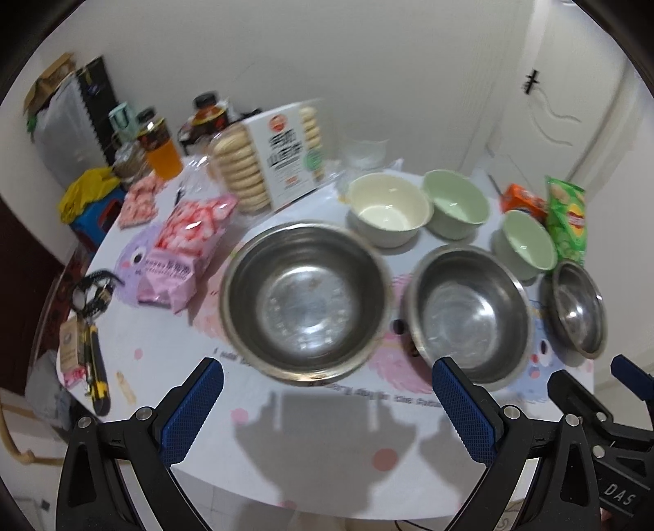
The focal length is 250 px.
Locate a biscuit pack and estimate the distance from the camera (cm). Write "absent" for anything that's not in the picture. column 278, row 159, 35.6 cm
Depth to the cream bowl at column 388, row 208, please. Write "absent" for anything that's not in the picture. The cream bowl at column 388, row 208 appears at a camera distance of 44.3 cm.
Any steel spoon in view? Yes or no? No.
